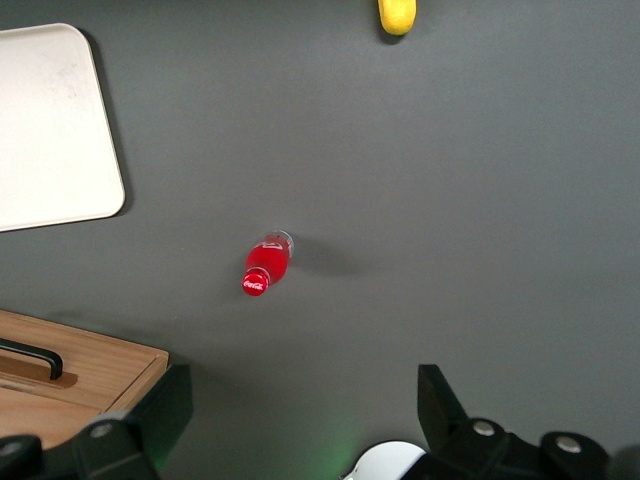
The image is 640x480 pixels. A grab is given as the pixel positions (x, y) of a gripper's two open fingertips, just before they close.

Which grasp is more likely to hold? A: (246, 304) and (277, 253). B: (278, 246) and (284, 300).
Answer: A

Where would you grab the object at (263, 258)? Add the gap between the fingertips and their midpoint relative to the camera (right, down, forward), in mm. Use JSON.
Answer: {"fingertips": [[231, 265], [287, 279]], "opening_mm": 69, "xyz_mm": [-79, 39, 468]}

